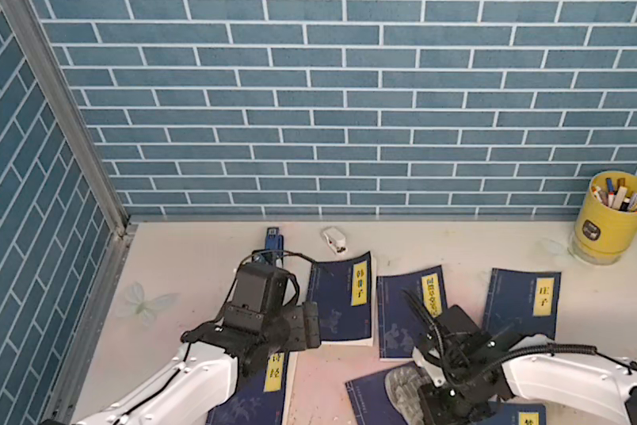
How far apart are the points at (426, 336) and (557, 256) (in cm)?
50.3
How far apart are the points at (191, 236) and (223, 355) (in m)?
0.654
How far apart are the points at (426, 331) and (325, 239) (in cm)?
44.6
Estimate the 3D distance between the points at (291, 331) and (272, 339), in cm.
8.0
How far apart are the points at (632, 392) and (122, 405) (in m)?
0.455
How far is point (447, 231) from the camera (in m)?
1.217
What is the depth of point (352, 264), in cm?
112.4
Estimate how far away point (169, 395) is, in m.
0.538
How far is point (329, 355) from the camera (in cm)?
102.7
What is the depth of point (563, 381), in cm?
60.5
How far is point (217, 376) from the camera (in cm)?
59.4
